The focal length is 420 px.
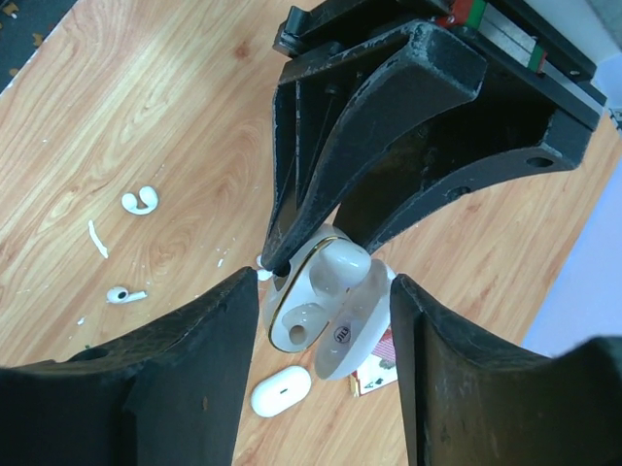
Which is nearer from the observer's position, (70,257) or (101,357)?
(101,357)

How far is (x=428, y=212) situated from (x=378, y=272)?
0.099 ft

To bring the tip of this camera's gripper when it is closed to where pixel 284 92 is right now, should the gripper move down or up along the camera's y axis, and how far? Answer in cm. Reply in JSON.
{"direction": "up", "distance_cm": 7.4}

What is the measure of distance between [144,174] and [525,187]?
0.508 m

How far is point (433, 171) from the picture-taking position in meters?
0.146

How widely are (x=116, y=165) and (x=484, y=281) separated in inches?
19.14

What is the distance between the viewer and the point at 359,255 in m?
0.153

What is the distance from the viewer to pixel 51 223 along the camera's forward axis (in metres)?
0.347

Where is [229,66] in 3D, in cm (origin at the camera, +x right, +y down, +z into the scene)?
(-7.3, -15.2, 38.4)

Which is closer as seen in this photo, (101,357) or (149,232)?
(101,357)

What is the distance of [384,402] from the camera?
539mm

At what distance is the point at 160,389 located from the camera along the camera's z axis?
71 mm

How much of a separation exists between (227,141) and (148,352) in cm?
33.6

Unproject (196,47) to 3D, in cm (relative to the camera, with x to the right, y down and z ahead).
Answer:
(-9.9, -16.3, 37.0)

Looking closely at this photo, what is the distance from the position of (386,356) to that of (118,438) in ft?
1.546

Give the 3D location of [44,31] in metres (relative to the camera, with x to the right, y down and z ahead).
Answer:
(-0.206, -0.157, 0.335)

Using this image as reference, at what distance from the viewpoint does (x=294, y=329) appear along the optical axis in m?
0.169

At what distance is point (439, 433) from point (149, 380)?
5.2 cm

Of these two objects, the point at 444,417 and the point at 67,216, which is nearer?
the point at 444,417

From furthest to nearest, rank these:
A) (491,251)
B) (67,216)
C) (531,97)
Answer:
1. (491,251)
2. (67,216)
3. (531,97)

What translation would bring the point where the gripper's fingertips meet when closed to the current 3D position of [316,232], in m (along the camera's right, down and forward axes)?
(-0.002, -0.017, 0.016)

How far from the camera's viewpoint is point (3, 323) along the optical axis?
34.5 centimetres

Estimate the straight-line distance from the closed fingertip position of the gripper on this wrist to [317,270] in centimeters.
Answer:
0.9

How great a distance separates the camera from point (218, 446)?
10.3 cm

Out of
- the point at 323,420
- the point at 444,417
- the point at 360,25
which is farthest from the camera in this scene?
the point at 323,420

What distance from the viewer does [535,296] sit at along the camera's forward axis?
2.108ft

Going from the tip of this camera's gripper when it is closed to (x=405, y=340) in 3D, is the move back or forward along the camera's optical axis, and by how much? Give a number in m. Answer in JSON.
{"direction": "back", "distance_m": 0.040}
